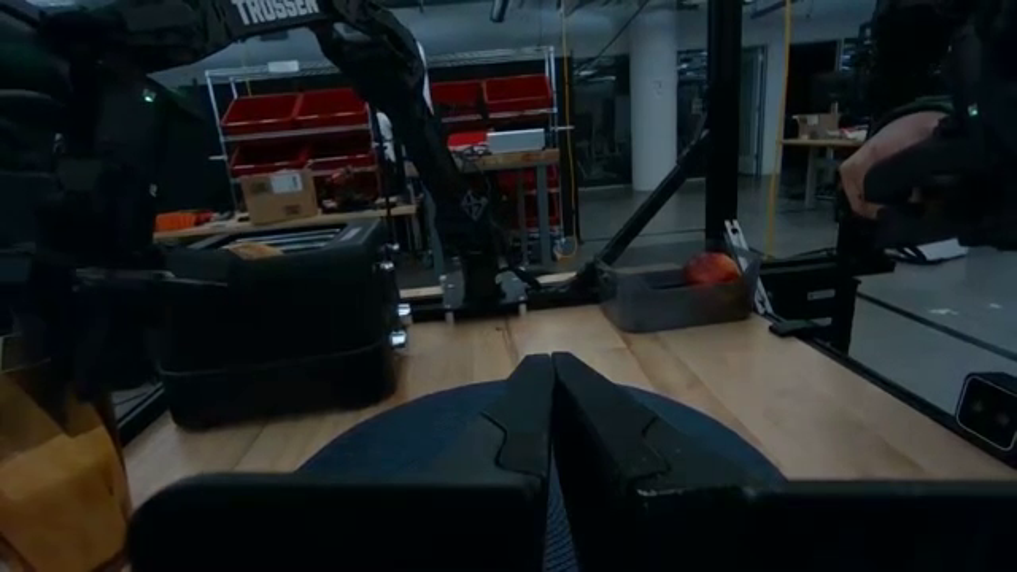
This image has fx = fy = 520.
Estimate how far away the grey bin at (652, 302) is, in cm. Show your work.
Physical size ≈ 20.3 cm
Edges: (602, 299), (754, 289)
Size in the image = √((754 − 602)² + (299 − 289)²) = 152 px
Depth = focal length × physical size ÷ size in the image = 520 × 20.3 ÷ 152 = 69.4 cm
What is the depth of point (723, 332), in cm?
65.5
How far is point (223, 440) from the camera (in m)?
0.498
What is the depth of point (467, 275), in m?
0.774
